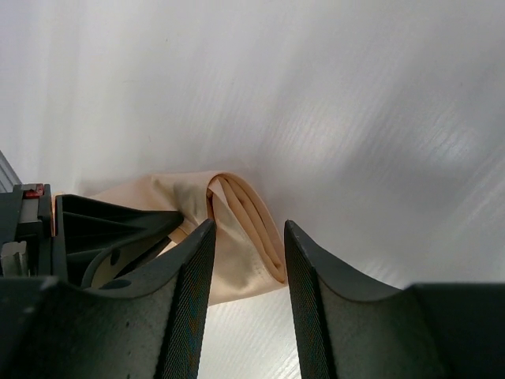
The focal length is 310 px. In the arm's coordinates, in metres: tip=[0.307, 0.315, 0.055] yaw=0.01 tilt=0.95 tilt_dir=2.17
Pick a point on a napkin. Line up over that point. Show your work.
Napkin: pixel (241, 237)
Where the gripper would land: (292, 212)
Gap right in the picture ≈ -0.021 m
Gap up in the picture ≈ -0.015 m
Picture right, in the arm's axes = (cos(yaw), sin(yaw)) = (cos(0.01), sin(0.01)) = (1.000, 0.010)
Picture up, in the arm's axes = (-sin(yaw), cos(yaw)) = (-0.010, 1.000)
Move = gap right × picture right + gap up × picture up = -0.021 × (1.000, 0.010) + (-0.015) × (-0.010, 1.000) = (-0.021, -0.015) m
Goal = tip + move = (0.307, 0.315) + (-0.021, -0.015) = (0.286, 0.300) m
Length of the move = √((-0.021)² + (-0.015)²) = 0.026 m
Lined up before moving (within 0.02 m)? 0.026 ≥ 0.02, so no
